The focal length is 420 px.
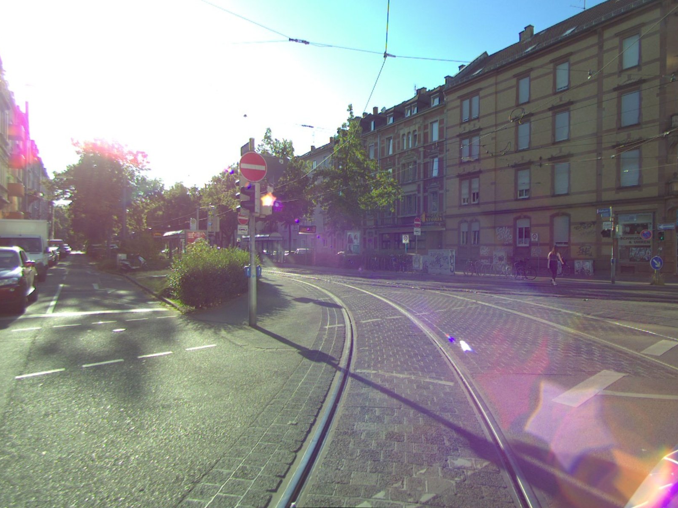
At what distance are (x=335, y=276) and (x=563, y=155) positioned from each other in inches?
820

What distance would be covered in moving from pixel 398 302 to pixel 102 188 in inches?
1766

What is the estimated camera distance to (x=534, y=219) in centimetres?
3293

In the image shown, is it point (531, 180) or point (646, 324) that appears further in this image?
point (531, 180)

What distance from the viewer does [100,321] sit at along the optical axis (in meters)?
8.77

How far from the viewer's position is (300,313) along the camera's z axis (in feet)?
30.6

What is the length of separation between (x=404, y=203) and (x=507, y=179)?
43.8 ft

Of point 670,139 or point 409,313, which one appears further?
point 670,139

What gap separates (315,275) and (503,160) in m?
22.5

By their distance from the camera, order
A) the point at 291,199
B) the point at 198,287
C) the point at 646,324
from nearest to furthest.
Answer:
the point at 646,324 → the point at 198,287 → the point at 291,199

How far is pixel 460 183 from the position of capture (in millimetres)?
39220

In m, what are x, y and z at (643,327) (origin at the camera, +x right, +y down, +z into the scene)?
(5.70, 1.31, 7.89)

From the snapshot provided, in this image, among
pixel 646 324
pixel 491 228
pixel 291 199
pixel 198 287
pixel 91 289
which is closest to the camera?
pixel 646 324

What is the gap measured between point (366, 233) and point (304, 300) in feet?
133

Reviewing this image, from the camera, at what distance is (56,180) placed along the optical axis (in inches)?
1798

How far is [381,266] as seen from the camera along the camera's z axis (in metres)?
31.8

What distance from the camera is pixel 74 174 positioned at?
43.9 meters

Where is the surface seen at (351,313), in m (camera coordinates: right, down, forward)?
(0.27, 1.28, 9.43)

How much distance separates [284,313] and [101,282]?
1398cm

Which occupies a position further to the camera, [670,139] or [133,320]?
[670,139]

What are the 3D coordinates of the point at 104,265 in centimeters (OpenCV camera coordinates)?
(-1718, 77, 3082)

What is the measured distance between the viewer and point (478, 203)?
3750 cm

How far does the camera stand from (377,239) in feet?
165
